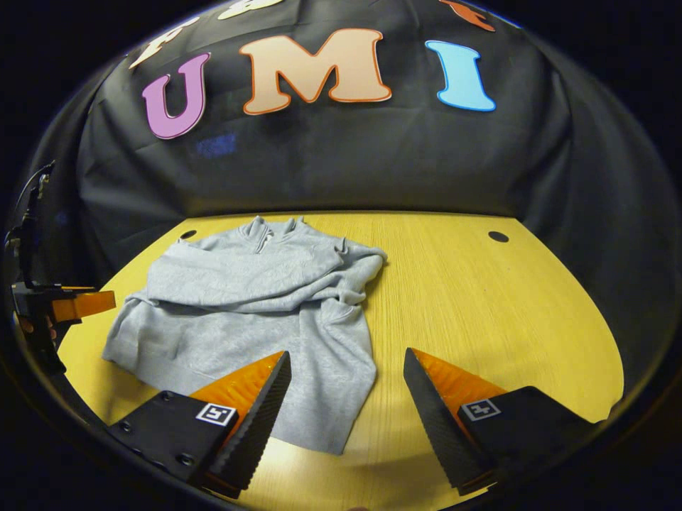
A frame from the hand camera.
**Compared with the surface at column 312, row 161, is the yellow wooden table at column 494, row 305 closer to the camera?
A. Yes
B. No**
A

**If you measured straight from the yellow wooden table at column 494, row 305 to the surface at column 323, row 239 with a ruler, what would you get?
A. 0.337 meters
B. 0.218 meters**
A

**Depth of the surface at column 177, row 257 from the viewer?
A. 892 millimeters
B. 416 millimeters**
B

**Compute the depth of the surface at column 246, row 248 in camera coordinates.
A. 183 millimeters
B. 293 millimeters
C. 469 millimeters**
C

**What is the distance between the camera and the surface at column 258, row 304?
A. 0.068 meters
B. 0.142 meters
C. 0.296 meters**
C

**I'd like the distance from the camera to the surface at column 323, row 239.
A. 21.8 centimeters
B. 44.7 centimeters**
B

